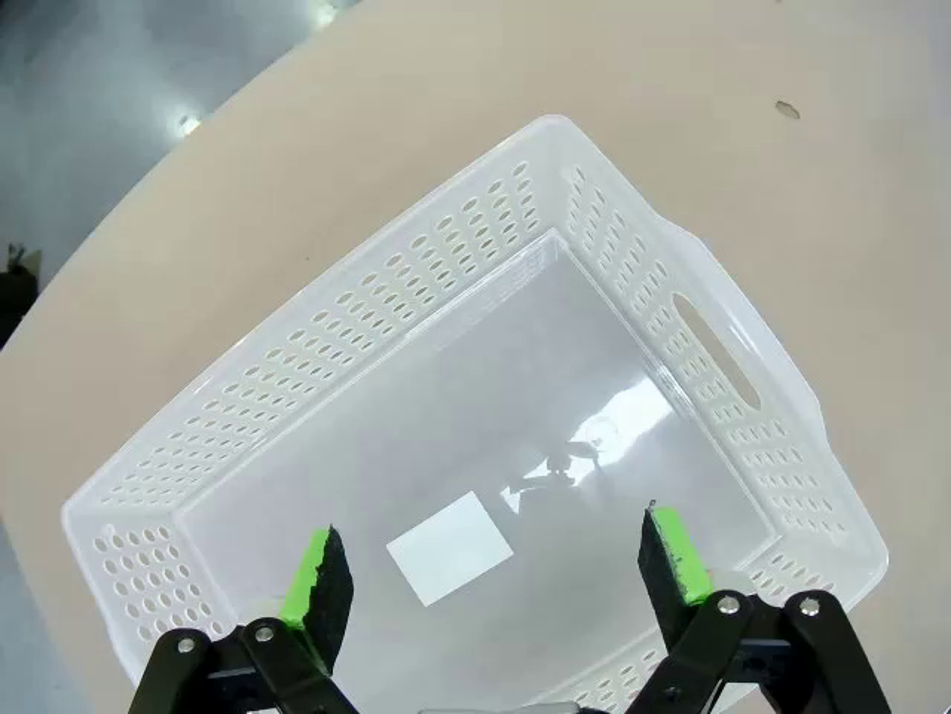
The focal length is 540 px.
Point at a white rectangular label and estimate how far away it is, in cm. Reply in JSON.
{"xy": [450, 549], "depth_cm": 23.8}
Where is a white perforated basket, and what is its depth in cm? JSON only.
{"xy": [445, 252], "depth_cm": 21.0}
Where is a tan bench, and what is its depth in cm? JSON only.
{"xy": [713, 89], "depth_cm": 24.9}
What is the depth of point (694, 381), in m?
0.224
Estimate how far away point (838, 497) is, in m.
0.151
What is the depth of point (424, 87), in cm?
27.3
